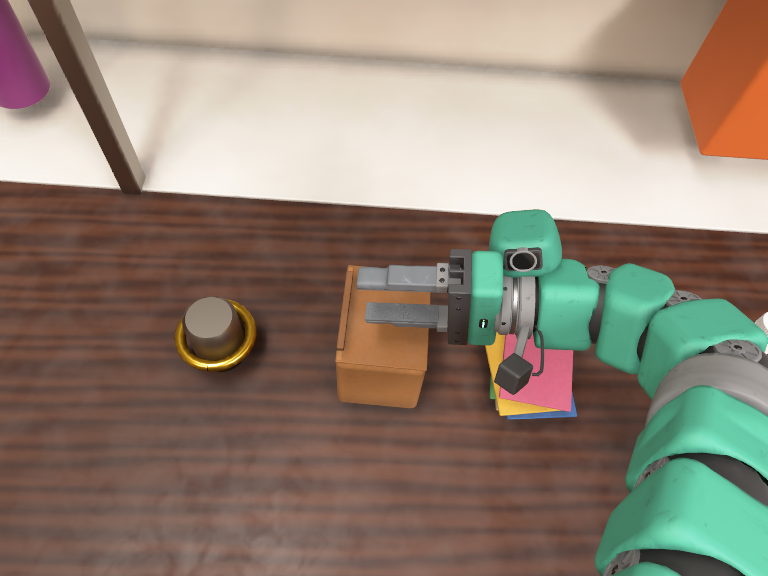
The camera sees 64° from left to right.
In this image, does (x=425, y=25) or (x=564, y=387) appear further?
(x=425, y=25)

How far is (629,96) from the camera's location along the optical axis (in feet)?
3.539

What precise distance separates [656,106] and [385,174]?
500mm

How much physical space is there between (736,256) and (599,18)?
0.437 m

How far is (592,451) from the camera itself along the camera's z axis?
0.759m

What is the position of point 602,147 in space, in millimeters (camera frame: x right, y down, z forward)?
(358, -230, 1014)

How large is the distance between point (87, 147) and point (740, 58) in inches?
37.32

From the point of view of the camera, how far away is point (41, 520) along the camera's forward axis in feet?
2.264

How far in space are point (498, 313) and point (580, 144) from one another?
56.1cm

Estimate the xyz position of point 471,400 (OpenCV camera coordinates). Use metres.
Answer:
(0.111, 0.143, 0.786)

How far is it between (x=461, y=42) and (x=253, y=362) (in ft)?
2.137

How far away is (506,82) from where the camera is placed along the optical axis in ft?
3.550

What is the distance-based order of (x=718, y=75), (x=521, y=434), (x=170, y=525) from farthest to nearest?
1. (x=718, y=75)
2. (x=521, y=434)
3. (x=170, y=525)

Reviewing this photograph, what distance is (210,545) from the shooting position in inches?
26.98

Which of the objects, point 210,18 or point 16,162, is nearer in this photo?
point 16,162

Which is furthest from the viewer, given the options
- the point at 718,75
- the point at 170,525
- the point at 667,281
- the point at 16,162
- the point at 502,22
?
the point at 502,22

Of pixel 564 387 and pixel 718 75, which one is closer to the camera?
pixel 564 387

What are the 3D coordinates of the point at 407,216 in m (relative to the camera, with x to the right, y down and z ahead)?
(0.035, -0.107, 0.929)

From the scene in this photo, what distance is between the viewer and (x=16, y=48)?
87.9 cm

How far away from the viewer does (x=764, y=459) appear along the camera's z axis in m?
0.368

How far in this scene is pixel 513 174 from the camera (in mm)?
975

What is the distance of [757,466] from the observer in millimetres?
362

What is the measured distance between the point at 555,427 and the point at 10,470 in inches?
25.61
